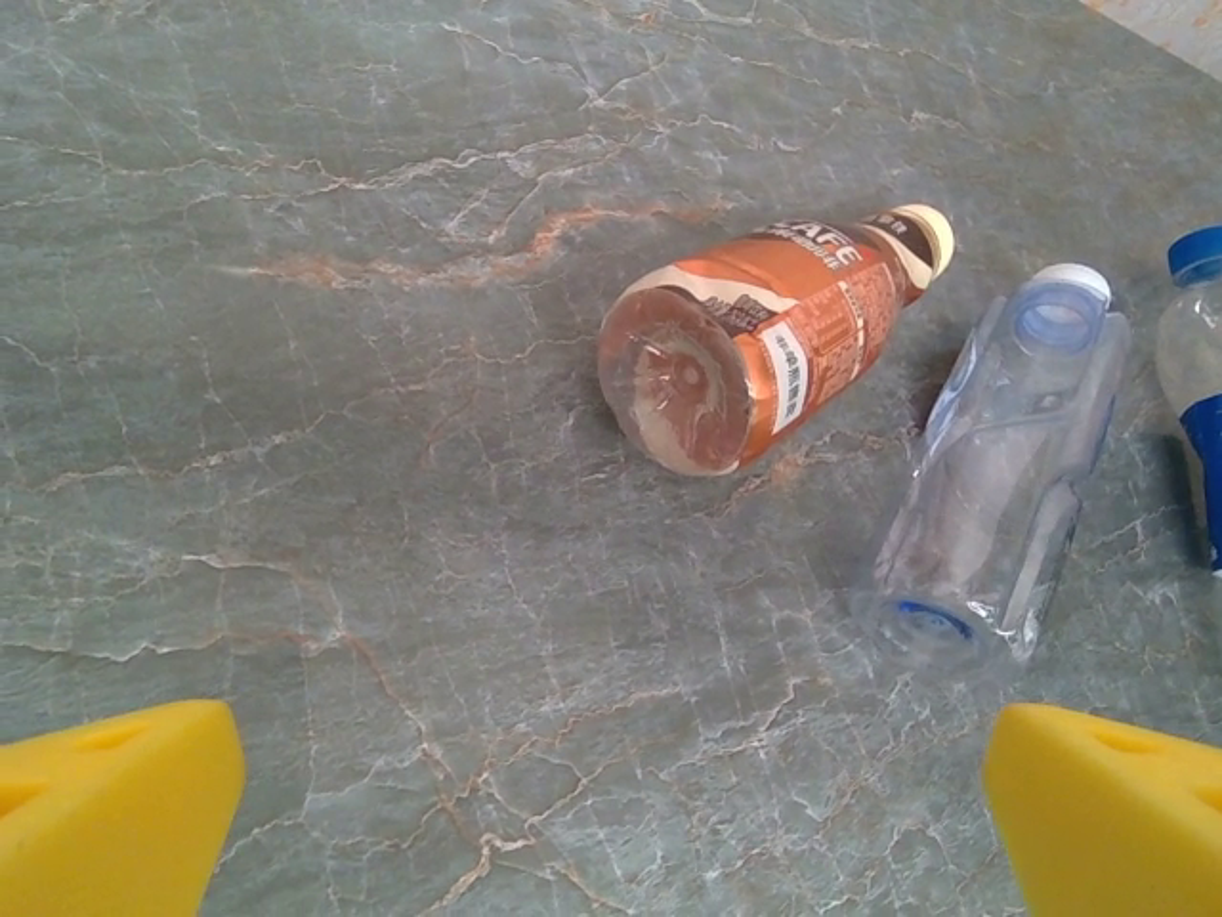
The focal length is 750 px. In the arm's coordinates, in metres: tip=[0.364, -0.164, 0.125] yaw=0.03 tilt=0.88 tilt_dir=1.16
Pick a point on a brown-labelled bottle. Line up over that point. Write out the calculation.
Brown-labelled bottle: pixel (764, 352)
Where the gripper would land: (415, 725)
Offset right in the picture ≈ 0.066 m
Offset up in the picture ≈ 0.088 m
Picture right, in the arm's axes = (cos(yaw), sin(yaw)) = (cos(0.03), sin(0.03)) = (1.000, 0.030)
Picture up, in the arm's axes = (-sin(yaw), cos(yaw)) = (-0.030, 1.000)
Move = offset right * picture right + offset up * picture up = 0.066 * (1.000, 0.030) + 0.088 * (-0.030, 1.000) = (0.063, 0.090) m
Target = tip + move = (0.364, -0.164) + (0.063, 0.090) = (0.427, -0.074) m
Distance to move = sqrt(0.063^2 + 0.090^2) = 0.110 m
Lined up before the move (within 0.02 m)? 0.110 >= 0.02, so no
